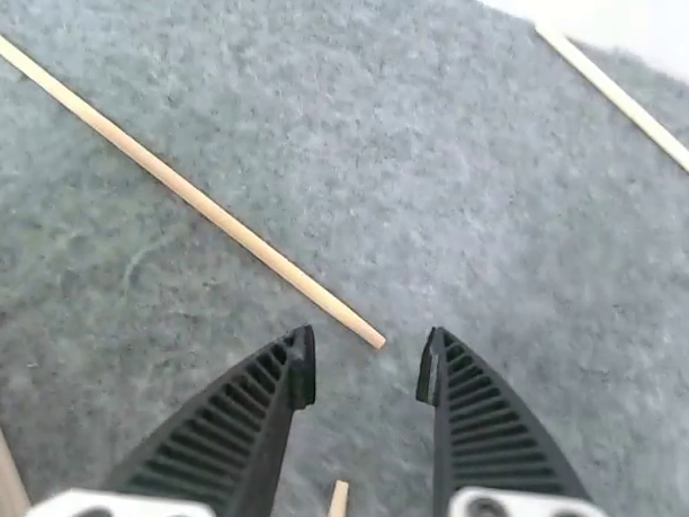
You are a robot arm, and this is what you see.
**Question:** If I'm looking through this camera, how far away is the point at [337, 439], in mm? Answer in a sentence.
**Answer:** The point at [337, 439] lies at roughly 172 mm from the camera.

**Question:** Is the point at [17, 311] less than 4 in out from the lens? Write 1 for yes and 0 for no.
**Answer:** 0

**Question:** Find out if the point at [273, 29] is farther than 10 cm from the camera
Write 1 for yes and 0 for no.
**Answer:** 1

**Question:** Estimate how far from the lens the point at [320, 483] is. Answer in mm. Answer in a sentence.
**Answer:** From where the picture was taken, the point at [320, 483] is about 166 mm away.

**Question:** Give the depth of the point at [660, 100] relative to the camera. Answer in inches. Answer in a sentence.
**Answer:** From the viewpoint of this photo, the point at [660, 100] is 9 in away.

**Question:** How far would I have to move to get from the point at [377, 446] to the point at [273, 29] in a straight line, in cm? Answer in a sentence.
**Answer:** The actual distance between the point at [377, 446] and the point at [273, 29] is close to 18 cm.

